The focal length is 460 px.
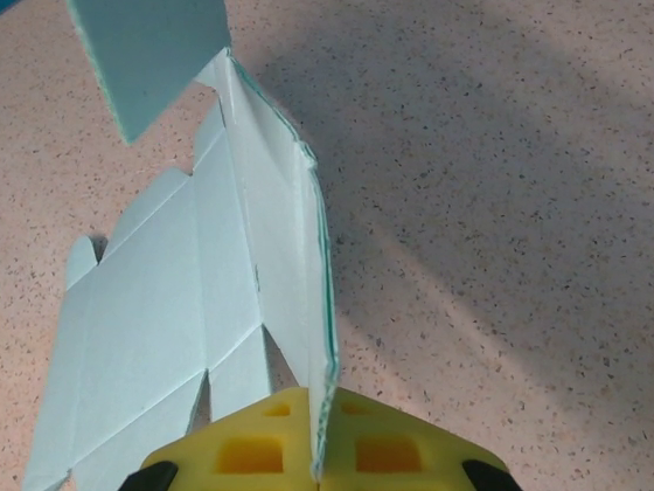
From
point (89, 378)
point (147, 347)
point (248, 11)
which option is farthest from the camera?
point (248, 11)

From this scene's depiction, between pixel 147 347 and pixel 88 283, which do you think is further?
pixel 88 283

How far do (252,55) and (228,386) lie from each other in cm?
30.4

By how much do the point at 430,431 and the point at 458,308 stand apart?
0.709ft

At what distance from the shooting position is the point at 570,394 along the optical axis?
25.1 centimetres

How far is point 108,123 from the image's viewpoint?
0.39 meters

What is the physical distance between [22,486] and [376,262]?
0.855ft

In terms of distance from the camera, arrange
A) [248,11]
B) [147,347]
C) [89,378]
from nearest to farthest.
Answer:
[147,347], [89,378], [248,11]

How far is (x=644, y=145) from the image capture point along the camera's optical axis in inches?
11.70

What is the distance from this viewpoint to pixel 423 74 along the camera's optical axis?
349 millimetres

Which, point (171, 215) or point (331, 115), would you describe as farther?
point (331, 115)

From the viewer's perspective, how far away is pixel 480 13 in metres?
0.36

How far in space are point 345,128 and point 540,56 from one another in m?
0.15

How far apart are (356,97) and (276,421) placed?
0.31m

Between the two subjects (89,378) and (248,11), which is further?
(248,11)

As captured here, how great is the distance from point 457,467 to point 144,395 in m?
0.19

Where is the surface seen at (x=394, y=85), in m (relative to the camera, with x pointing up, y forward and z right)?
(0.122, 0.349, 0.051)

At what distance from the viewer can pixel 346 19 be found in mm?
385

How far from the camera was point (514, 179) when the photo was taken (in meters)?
0.30

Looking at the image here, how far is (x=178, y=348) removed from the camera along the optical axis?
0.21m

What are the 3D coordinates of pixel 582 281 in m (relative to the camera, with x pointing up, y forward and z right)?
(-0.021, 0.272, 0.150)

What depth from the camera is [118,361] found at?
0.804ft

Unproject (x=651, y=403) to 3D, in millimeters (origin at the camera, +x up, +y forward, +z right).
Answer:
(-83, 243, 169)
